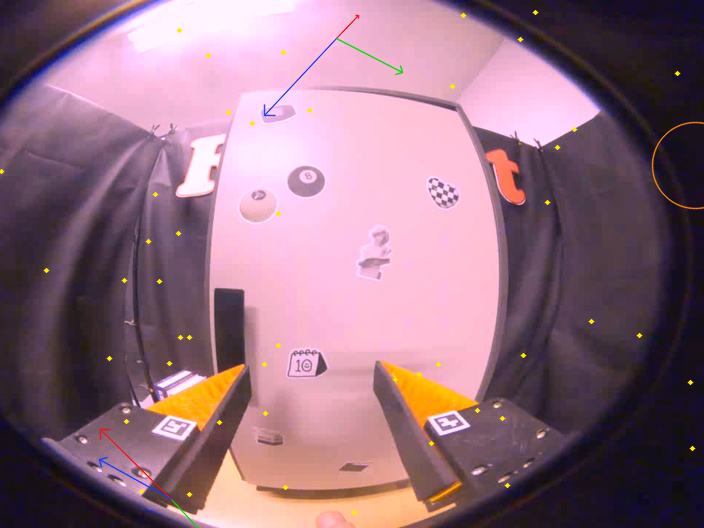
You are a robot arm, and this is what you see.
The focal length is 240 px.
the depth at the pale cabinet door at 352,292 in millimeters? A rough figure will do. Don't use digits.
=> two hundred thirty-four millimetres
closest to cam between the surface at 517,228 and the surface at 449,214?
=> the surface at 449,214
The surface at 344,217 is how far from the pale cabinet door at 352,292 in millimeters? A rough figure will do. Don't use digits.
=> eighty-seven millimetres
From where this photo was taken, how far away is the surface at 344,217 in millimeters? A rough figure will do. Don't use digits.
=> two hundred forty-one millimetres
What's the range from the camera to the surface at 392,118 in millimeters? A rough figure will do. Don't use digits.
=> two hundred sixty-one millimetres
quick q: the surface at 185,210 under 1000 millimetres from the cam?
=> yes
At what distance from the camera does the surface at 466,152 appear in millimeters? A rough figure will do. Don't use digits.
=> two hundred sixty-six millimetres
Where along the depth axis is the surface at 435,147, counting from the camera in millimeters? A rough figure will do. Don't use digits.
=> two hundred sixty-one millimetres
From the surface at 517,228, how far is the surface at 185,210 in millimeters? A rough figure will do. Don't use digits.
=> one thousand one hundred ninety-five millimetres
